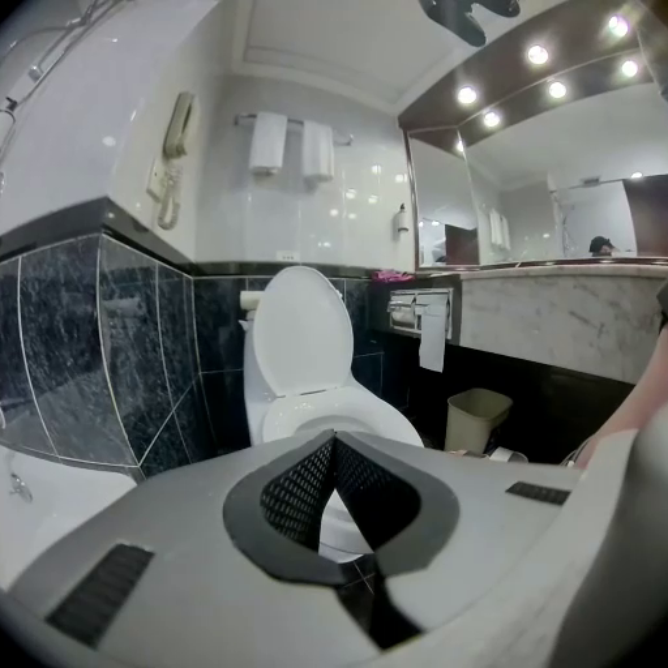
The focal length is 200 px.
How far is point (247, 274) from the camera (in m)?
0.785
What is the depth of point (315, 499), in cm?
7.9
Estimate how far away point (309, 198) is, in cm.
83.9
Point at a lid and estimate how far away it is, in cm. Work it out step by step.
Location: (302, 321)
Edge pixels: (254, 337), (350, 321)
Size in the image = √((350 − 254)² + (337 − 321)²) = 97 px
Actual size ≈ 35.1 cm
Distance from the camera = focal length × actual size / size in the image = 200 × 35.1 / 97 = 72.4 cm
